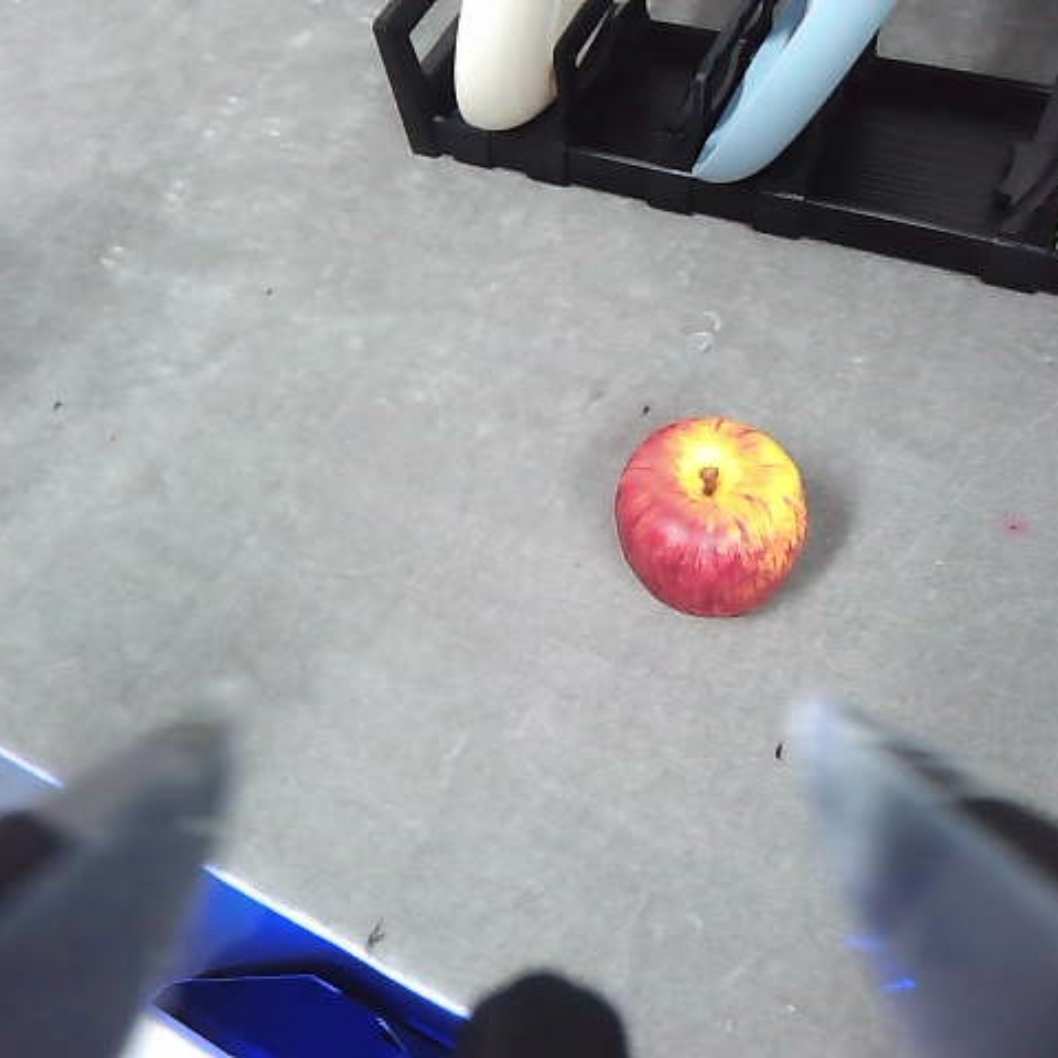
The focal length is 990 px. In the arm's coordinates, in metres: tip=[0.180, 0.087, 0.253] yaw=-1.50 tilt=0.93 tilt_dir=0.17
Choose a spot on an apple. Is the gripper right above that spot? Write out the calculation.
Apple: at (713, 505)
Spot straight below the gripper: (608, 977)
Gap right in the image ≈ 0.046 m
Gap up in the image ≈ 0.145 m
Image right, in the arm's axes = (cos(yaw), sin(yaw)) = (cos(-1.50), sin(-1.50)) = (0.071, -0.997)
Image up, in the arm's axes = (-sin(yaw), cos(yaw)) = (0.997, 0.071)
Move = gap right × image right + gap up × image up = 0.046 × (0.071, -0.997) + 0.145 × (0.997, 0.071) = (0.148, -0.036) m
Target = tip + move = (0.180, 0.087) + (0.148, -0.036) = (0.328, 0.051) m
Length of the move = √(0.148² + (-0.036)²) = 0.152 m
Lined up (within 0.02 m)? 0.152 ≥ 0.02, so no
